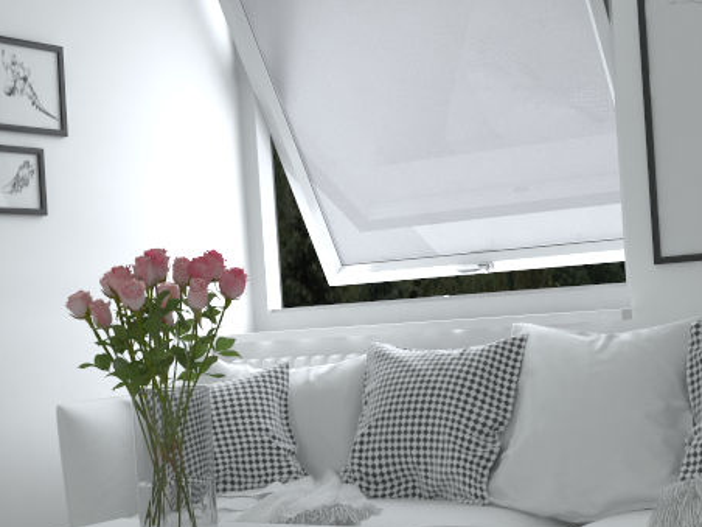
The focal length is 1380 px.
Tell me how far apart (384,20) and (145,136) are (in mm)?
844

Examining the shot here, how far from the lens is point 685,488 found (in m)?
2.02

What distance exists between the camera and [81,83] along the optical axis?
415cm

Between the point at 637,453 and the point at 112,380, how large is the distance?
1661 millimetres

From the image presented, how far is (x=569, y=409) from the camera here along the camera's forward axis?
3400 mm

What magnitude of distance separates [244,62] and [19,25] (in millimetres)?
973

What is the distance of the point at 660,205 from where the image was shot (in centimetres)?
383

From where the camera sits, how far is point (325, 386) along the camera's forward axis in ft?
12.9

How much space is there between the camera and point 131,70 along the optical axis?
434 centimetres

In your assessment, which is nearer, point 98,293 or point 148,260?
point 148,260

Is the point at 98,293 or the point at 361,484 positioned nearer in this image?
the point at 361,484

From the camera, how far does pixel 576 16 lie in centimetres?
414

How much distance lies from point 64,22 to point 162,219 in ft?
2.29

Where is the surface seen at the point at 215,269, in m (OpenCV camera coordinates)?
(-0.28, 0.01, 2.85)

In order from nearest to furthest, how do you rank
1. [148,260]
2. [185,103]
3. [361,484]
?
[148,260]
[361,484]
[185,103]

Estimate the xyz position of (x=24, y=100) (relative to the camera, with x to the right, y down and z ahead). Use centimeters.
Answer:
(-94, -47, 393)

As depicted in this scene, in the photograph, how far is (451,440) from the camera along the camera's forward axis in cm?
354

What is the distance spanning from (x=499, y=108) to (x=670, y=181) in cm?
76

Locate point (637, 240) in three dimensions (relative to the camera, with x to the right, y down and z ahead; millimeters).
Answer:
(794, -63, 3880)

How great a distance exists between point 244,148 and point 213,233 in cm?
36

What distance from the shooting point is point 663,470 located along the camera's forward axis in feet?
10.6

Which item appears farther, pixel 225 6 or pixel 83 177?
pixel 225 6

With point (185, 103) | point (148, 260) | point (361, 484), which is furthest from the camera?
point (185, 103)
